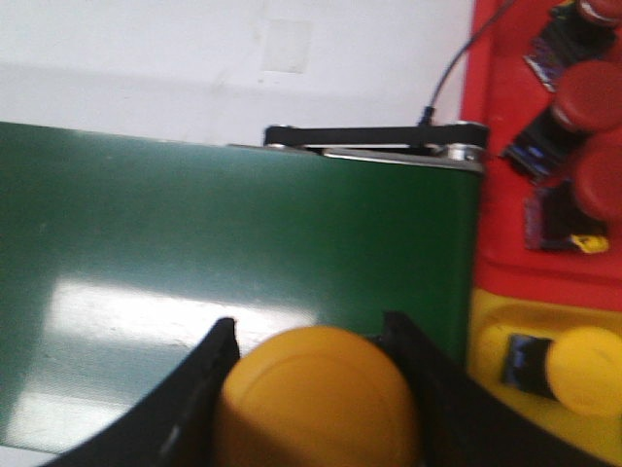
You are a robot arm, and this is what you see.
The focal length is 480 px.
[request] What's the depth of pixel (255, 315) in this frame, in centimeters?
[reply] 21.7 cm
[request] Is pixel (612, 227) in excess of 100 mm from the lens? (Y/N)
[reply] Y
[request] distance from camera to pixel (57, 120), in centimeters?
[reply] 32.8 cm
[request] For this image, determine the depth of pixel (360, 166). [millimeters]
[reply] 232 mm
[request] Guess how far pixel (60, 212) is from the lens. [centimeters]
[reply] 23.2 cm
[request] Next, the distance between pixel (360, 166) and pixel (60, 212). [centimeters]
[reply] 14.6 cm
